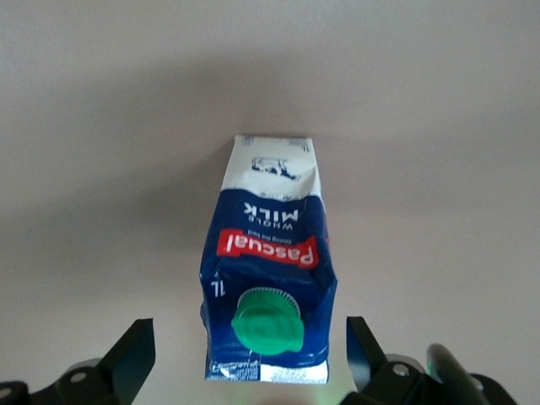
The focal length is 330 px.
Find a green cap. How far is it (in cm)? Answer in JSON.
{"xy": [267, 322], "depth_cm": 15.3}
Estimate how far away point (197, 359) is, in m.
0.48
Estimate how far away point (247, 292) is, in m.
0.16
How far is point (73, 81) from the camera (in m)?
0.29
